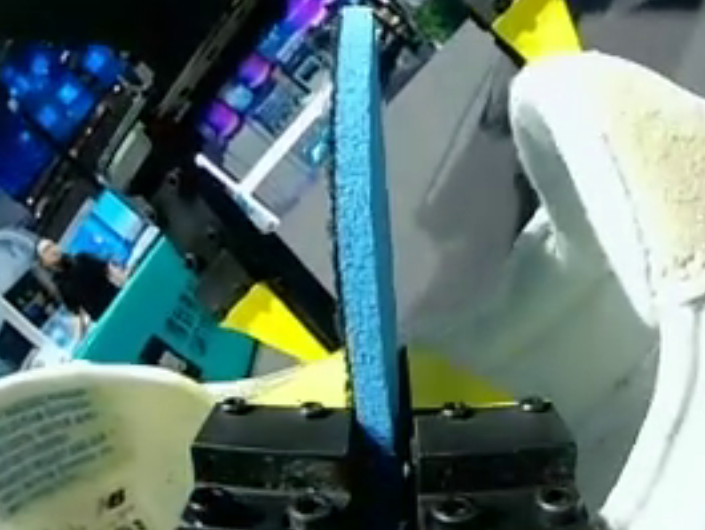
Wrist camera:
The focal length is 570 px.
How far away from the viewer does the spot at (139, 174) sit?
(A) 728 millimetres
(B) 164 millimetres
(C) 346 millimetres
B
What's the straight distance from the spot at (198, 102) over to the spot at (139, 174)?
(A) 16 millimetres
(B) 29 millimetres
B
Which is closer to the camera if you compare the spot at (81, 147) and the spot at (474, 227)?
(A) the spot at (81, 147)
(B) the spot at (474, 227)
B
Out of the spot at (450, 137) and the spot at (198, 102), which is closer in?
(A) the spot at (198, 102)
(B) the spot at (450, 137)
A
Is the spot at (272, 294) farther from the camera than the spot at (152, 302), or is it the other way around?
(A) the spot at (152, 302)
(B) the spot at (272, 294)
A
